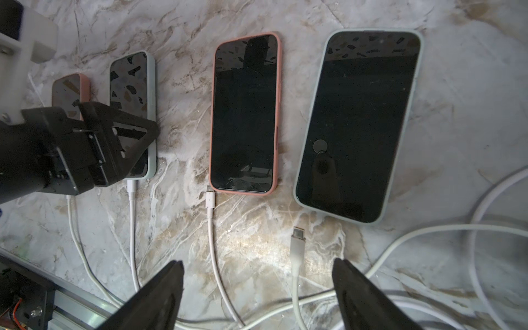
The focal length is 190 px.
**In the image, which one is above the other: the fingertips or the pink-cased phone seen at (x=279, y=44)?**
the pink-cased phone seen at (x=279, y=44)

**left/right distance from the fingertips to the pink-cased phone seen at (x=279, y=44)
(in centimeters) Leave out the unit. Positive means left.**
-1.7

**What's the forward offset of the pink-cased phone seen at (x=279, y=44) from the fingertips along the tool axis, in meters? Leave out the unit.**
0.144

